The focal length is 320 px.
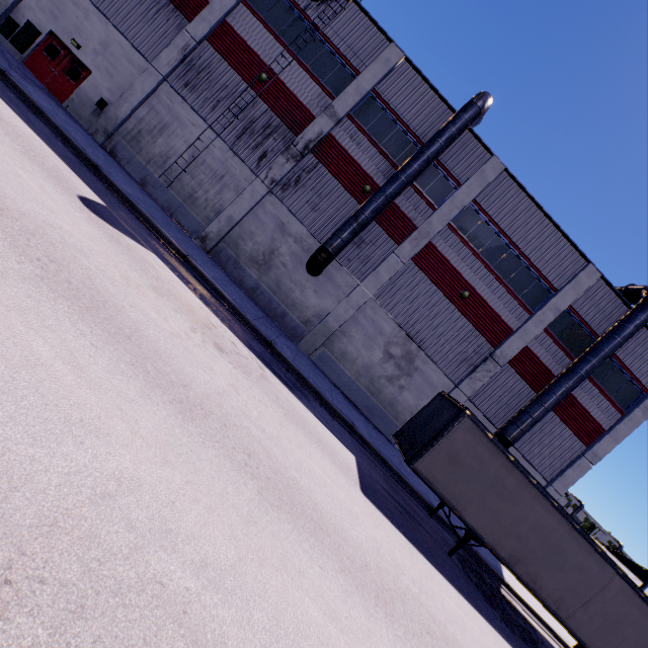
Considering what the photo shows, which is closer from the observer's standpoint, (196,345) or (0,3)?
(196,345)

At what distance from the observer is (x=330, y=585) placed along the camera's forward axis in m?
5.08

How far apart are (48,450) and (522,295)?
20.8 m

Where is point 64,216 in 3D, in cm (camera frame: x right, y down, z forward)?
(-614, -255, 766)

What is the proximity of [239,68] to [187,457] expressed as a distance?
20222 millimetres

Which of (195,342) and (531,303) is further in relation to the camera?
(531,303)

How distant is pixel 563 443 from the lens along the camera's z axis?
1880 centimetres

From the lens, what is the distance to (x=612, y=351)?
16547 millimetres

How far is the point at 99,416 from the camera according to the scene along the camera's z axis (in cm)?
404

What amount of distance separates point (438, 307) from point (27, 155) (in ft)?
58.0

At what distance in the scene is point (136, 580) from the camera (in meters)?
2.96

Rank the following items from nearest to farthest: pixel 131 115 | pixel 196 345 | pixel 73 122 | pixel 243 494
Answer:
1. pixel 243 494
2. pixel 196 345
3. pixel 73 122
4. pixel 131 115

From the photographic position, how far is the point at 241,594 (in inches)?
146

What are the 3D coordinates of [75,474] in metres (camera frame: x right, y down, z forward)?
(-2.50, 1.51, 3.26)

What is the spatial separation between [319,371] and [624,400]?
17767 millimetres

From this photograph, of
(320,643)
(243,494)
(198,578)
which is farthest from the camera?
(243,494)

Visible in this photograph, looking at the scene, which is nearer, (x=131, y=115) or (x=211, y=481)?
(x=211, y=481)

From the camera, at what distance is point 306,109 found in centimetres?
1748

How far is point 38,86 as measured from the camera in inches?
634

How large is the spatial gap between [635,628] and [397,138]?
22728 mm

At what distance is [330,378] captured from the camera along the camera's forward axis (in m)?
18.5

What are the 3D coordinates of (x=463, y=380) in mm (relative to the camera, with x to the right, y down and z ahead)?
(7882, 3181, 18344)

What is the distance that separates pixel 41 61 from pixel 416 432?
2658cm
